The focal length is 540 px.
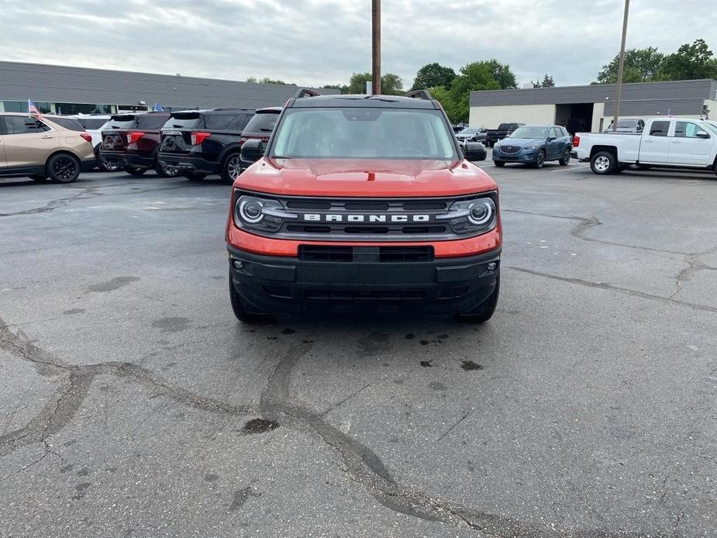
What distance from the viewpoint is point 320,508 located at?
2389 mm

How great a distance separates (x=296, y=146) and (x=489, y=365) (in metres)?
2.48

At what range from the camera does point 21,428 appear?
2980 millimetres

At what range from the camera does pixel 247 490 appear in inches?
98.6

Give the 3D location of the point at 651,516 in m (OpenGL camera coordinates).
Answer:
(1.26, -1.07, -2.35)

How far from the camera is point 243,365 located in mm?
3777

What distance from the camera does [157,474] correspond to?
260cm

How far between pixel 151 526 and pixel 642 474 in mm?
2264

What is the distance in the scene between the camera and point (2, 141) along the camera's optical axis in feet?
43.1

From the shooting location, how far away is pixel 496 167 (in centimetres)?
2175

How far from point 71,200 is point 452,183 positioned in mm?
10448

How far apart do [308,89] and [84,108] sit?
50.9 metres

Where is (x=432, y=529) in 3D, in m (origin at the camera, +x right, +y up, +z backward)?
(0.31, -1.08, -2.27)

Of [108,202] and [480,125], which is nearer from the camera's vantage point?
[108,202]

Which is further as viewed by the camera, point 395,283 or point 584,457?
point 395,283

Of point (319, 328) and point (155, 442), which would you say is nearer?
point (155, 442)

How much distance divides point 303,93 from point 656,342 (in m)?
4.31

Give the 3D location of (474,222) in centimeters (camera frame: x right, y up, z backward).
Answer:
(79, 32, -372)

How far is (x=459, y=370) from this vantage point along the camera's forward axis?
12.3ft

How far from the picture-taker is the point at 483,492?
8.20 ft

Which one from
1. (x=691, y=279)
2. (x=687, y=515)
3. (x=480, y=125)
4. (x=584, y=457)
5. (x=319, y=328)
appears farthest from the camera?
(x=480, y=125)

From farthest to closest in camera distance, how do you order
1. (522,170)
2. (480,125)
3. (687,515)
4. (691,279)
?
(480,125) → (522,170) → (691,279) → (687,515)

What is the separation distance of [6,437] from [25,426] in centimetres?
11
